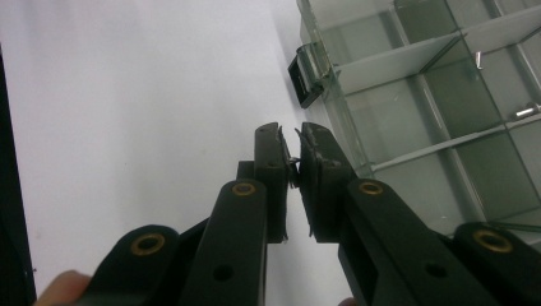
depth difference (pixel [37, 15] farther than pixel [463, 151]) ... 37 mm
